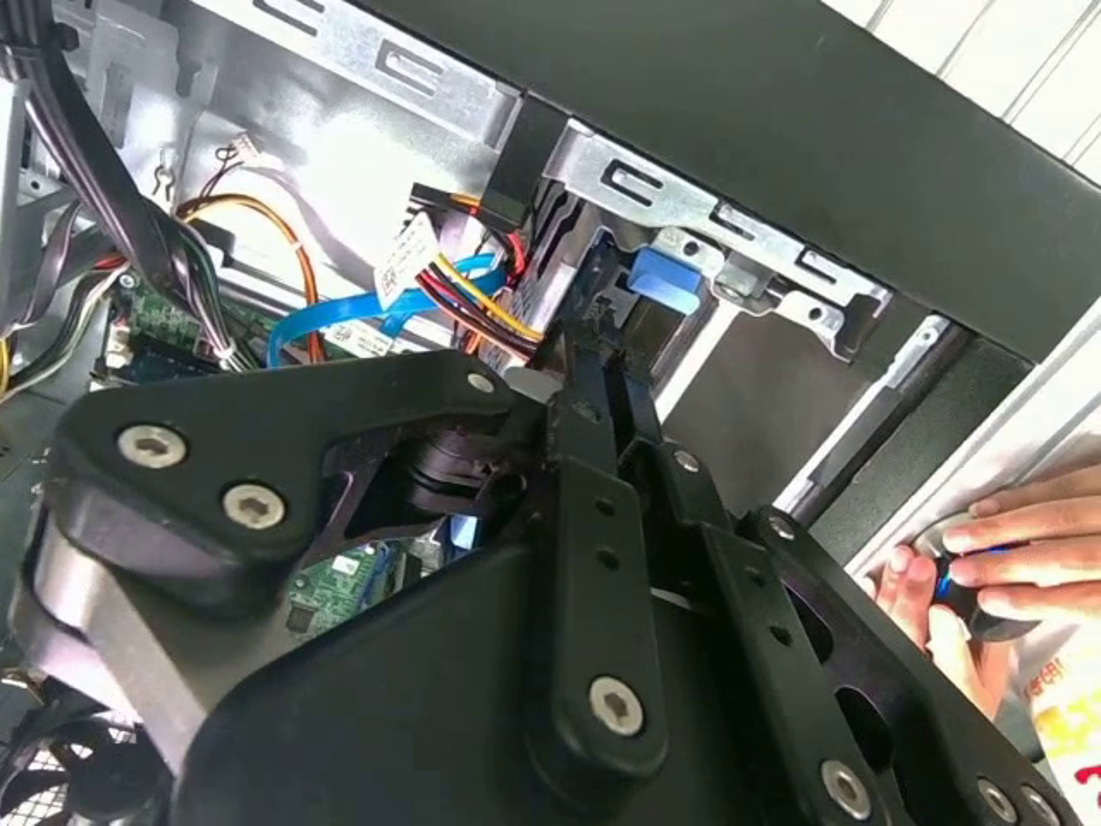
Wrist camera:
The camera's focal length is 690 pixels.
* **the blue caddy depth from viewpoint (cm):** 15.3
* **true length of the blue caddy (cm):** 1.7
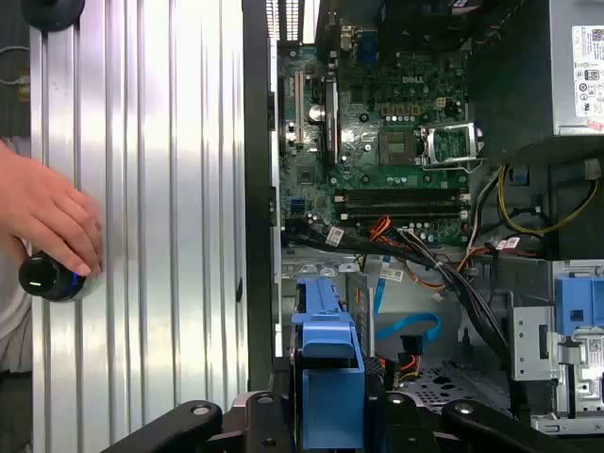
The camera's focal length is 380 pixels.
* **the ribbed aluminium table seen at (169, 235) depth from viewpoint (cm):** 46.5
